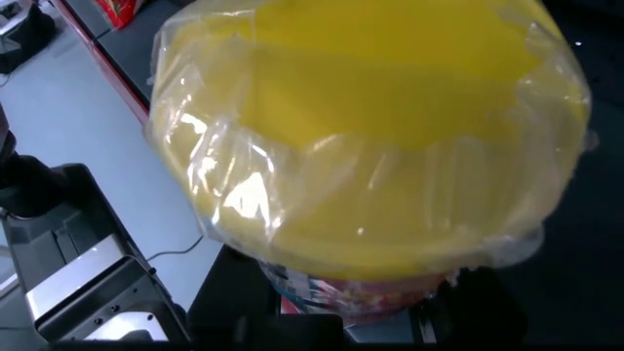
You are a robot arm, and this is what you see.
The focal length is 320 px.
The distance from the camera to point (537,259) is 0.23 m.
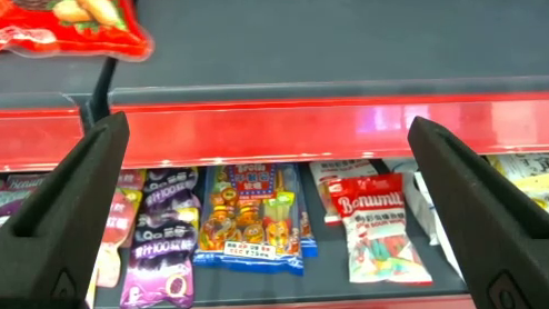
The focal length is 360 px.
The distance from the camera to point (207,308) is 0.46 m.
